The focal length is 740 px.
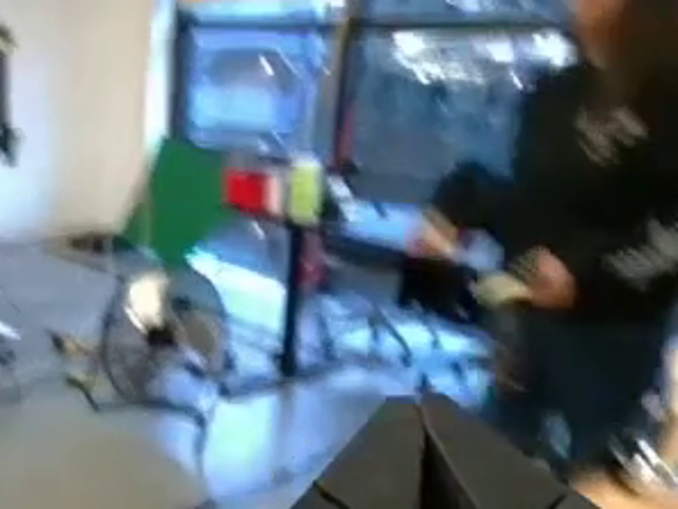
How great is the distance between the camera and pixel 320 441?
302.7 cm

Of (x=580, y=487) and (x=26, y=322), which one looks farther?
(x=26, y=322)

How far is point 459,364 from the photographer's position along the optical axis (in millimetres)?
3862

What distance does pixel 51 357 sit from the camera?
359.6 centimetres

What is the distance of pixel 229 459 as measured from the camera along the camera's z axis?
277.7cm

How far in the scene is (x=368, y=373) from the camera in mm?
3877

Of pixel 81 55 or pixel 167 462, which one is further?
pixel 81 55

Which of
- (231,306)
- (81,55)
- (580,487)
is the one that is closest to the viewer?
(580,487)

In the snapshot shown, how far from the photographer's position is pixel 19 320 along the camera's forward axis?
399.4cm

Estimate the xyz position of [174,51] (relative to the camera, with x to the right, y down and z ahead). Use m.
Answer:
(-1.184, -1.455, 5.390)

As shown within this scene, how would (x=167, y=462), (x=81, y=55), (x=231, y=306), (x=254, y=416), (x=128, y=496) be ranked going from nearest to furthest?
(x=128, y=496), (x=167, y=462), (x=254, y=416), (x=231, y=306), (x=81, y=55)

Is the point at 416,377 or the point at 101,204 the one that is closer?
the point at 416,377

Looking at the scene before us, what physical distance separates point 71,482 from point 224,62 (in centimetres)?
337.5

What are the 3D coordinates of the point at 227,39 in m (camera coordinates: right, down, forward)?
(-0.761, -1.451, 5.095)

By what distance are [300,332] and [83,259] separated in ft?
7.392

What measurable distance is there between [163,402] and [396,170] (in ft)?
6.687

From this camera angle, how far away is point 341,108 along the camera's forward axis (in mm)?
4633

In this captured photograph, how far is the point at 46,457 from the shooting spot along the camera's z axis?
8.647 feet

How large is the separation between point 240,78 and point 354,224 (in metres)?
2.314

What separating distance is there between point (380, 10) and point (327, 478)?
4.600 meters

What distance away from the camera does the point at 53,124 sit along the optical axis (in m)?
5.026

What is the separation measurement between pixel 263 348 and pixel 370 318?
2.150 feet

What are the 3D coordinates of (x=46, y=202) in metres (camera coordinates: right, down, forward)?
(-2.014, -0.358, 5.104)
